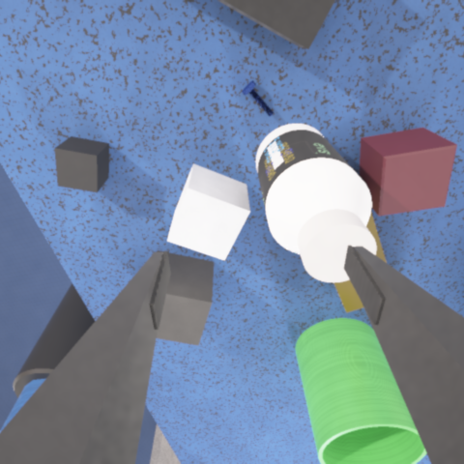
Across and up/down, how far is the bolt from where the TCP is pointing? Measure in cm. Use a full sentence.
In its own frame, the gripper should go toward the bolt by 1.0 cm right and 3.6 cm up.

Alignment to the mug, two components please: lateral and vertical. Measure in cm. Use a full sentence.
For the TCP to aim directly at the mug, the required in-plane correction is 9.1 cm right and 16.9 cm down.

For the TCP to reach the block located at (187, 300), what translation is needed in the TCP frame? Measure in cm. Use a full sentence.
In the tool frame, the block located at (187, 300) is offset from the fingertips by 3.7 cm left, 9.8 cm down and 8.8 cm forward.

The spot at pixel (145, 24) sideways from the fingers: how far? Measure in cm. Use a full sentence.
For the fingers to line up with the spot at pixel (145, 24), the hand should shift 5.8 cm left.

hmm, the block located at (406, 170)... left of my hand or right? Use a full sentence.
The lateral correction needed for the block located at (406, 170) is to the right.

